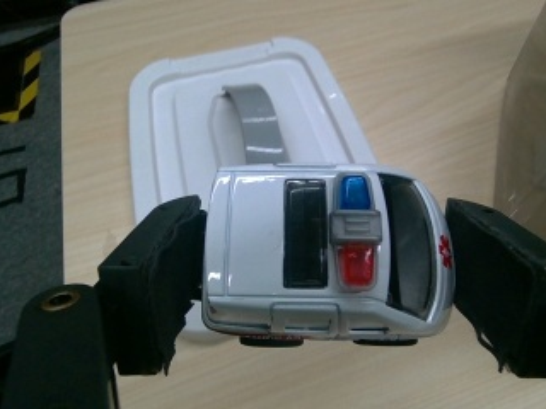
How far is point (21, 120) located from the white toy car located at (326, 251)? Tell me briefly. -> Roughly 140 cm.
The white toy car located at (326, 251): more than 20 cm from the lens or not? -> no
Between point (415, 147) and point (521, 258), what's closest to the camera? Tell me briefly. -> That would be point (521, 258).
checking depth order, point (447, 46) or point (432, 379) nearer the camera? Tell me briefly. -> Looks like point (432, 379).
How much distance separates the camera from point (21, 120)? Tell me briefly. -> Its depth is about 119 cm.
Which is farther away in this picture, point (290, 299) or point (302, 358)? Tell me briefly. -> Point (302, 358) is the farther one.
